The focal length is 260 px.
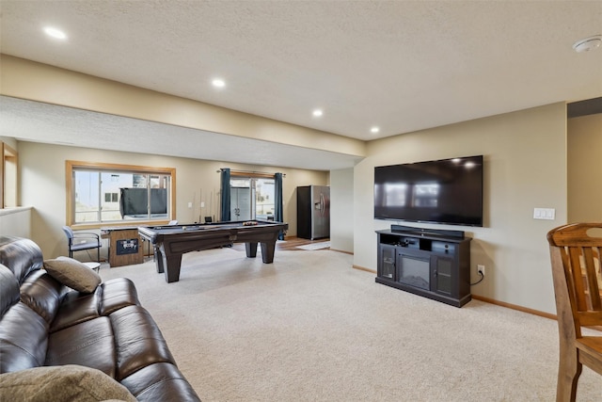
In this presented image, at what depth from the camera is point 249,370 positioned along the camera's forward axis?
206 cm

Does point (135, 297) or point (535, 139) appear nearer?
point (135, 297)

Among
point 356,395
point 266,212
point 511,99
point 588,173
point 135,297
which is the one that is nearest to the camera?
point 356,395

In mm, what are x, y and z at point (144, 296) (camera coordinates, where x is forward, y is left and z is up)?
(3553, 2116, -1284)

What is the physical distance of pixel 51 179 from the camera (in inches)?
193

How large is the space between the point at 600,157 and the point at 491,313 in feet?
7.97

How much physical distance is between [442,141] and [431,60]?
6.88 feet

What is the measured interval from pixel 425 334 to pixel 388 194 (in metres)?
2.30

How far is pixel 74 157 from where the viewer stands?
5.12 metres

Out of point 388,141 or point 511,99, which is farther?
point 388,141

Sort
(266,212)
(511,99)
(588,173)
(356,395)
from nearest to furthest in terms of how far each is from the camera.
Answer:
(356,395) → (511,99) → (588,173) → (266,212)

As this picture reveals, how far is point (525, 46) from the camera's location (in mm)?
1892

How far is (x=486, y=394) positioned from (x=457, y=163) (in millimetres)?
2699

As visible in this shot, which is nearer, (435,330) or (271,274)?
(435,330)

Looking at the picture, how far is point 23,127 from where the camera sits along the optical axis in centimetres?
325

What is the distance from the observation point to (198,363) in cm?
213

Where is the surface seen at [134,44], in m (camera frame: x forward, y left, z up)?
(1.91, 1.20, 1.13)

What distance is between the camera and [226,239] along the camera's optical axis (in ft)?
14.8

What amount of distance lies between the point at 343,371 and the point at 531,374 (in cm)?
144

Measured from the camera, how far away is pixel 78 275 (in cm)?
234

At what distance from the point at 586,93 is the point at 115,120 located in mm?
4881

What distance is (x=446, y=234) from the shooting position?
3.74 meters

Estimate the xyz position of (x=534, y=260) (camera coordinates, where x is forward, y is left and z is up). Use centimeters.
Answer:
(309, -274, -70)
